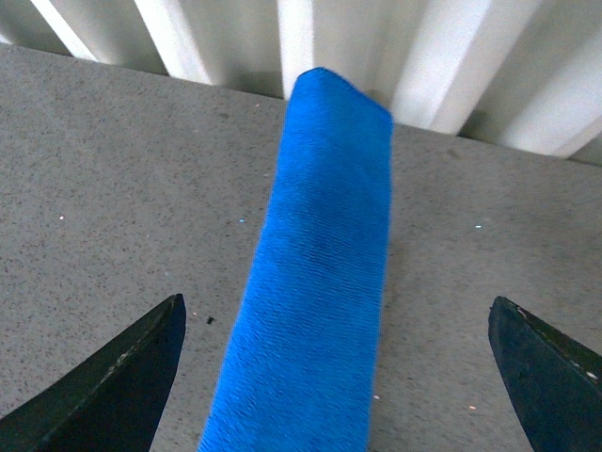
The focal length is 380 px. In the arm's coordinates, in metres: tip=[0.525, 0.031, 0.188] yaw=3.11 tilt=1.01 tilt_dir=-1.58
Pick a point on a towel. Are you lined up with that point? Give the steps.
Towel: pixel (315, 283)
Where the gripper would land if it went straight down: (315, 376)
Gap right in the picture ~ -0.001 m
Gap up in the picture ~ 0.057 m
Picture right, in the arm's axes = (cos(yaw), sin(yaw)) = (cos(3.11), sin(3.11)) = (-1.000, 0.032)
Picture up, in the arm's axes = (-sin(yaw), cos(yaw)) = (-0.032, -1.000)
Move = gap right * picture right + gap up * picture up = -0.001 * (-1.000, 0.032) + 0.057 * (-0.032, -1.000) = (-0.001, -0.057) m
Target = tip + move = (0.525, 0.031) + (-0.001, -0.057) = (0.524, -0.026) m
Length of the move = sqrt((-0.001)**2 + (-0.057)**2) = 0.057 m
Lined up (within 0.02 m)? 0.057 >= 0.02, so no
